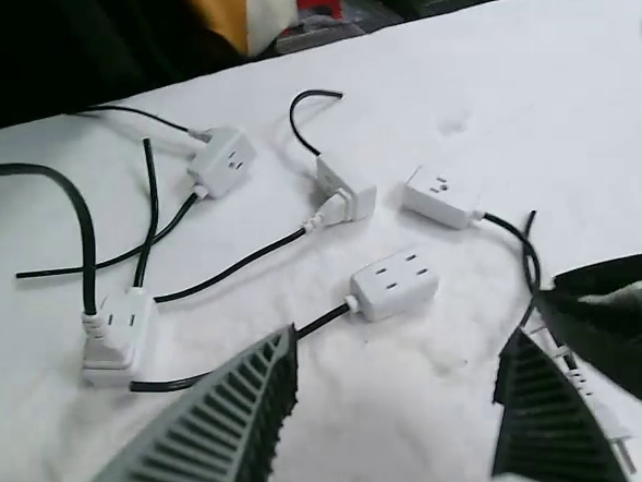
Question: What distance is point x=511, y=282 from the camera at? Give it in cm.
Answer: About 29.1 centimetres.

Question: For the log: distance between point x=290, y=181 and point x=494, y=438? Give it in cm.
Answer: About 19.1 centimetres.

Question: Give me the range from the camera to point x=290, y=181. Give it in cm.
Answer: About 32.8 centimetres.

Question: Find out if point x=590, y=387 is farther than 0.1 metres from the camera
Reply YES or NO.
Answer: YES.

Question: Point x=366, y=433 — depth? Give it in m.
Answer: About 0.239 metres.

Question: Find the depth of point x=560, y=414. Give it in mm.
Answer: About 93 millimetres.

